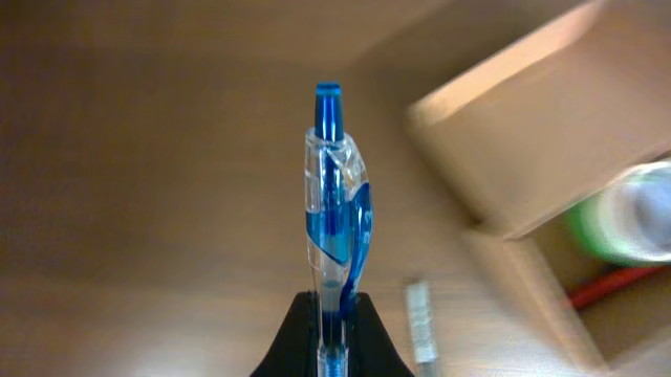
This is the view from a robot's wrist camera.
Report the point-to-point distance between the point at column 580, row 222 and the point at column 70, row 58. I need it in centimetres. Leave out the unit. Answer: 61.9
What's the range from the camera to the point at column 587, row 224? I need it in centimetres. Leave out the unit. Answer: 36.7
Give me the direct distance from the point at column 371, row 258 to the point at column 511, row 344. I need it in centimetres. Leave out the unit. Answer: 18.6
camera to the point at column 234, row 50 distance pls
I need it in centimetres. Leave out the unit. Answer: 39.7
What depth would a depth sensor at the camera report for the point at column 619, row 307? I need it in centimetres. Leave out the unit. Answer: 35.1
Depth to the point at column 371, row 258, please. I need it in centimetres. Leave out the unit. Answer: 38.9
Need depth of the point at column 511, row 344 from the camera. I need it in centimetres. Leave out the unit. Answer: 38.4
